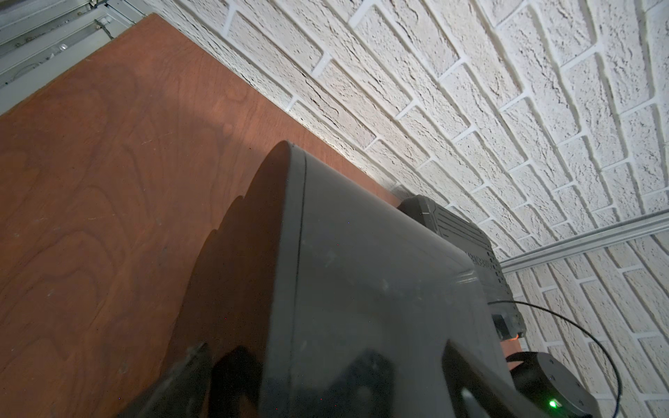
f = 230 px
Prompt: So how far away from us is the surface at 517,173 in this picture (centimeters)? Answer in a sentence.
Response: The range from the camera to the surface at 517,173 is 55.0 cm.

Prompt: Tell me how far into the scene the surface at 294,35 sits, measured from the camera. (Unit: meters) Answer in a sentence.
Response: The surface at 294,35 sits 0.367 m from the camera.

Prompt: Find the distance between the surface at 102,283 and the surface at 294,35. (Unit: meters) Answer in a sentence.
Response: Going straight from the surface at 102,283 to the surface at 294,35 covers 0.385 m.

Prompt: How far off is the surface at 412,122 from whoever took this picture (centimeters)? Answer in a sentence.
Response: Along the camera's viewing axis, the surface at 412,122 is 46.8 cm out.

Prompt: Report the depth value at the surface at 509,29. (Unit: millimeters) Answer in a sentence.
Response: The depth of the surface at 509,29 is 347 mm.

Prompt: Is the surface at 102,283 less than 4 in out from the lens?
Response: No.

